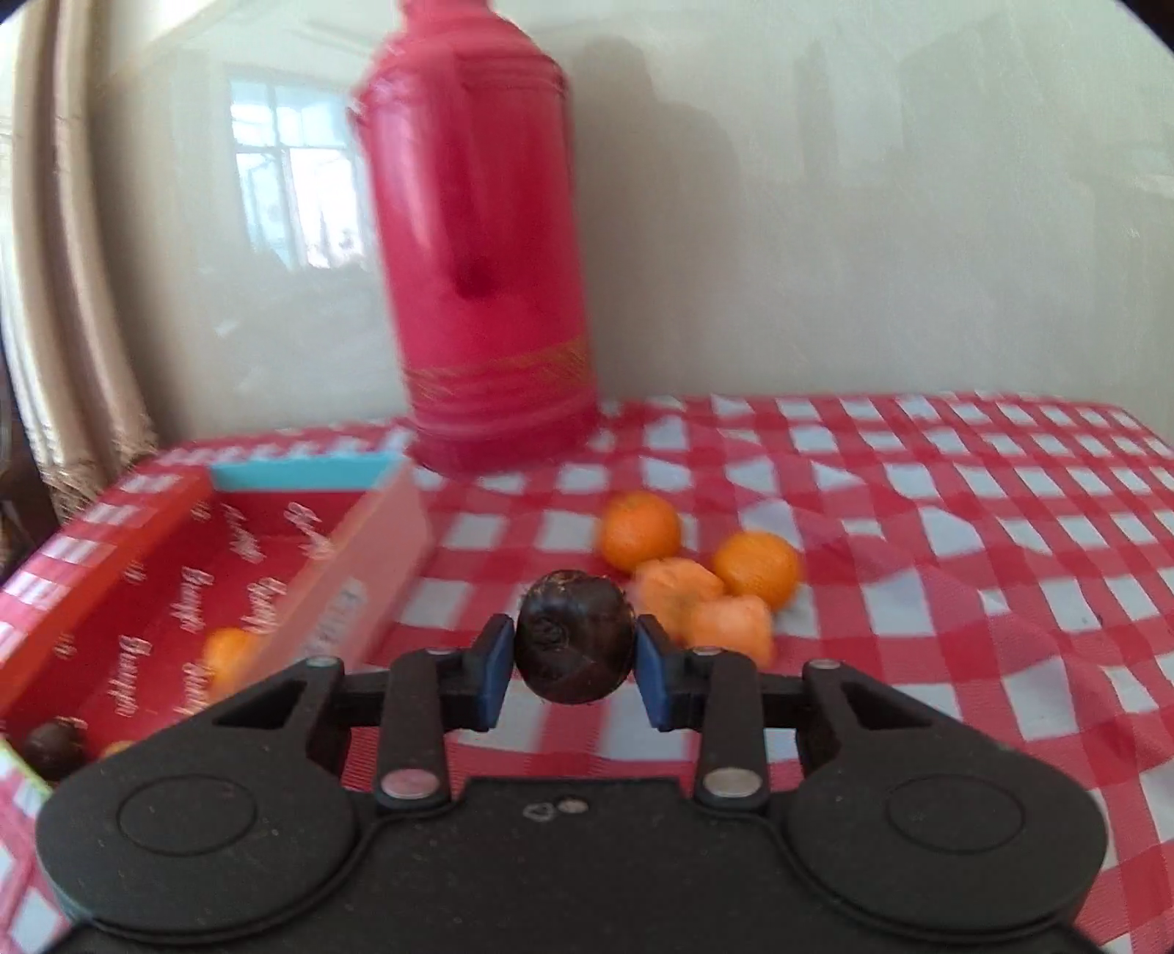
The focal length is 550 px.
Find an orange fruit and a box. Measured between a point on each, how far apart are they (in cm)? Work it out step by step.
Orange fruit: pixel (637, 525), depth ≈ 25.0 cm
Box: pixel (295, 551), depth ≈ 31.2 cm
Difference in the image plane ≈ 20.5 cm
Depth difference = 31.2 - 25.0 = 6.2 cm
Straight-line distance = √(difference in the image plane² + depth difference²) = √(20.5² + 6.2²) = 21.4 cm
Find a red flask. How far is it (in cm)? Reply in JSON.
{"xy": [462, 127], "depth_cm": 24.3}
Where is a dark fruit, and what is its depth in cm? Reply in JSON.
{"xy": [577, 624], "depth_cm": 11.8}
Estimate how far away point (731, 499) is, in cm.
30.8
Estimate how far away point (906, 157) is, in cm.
33.9
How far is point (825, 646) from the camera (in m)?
0.20
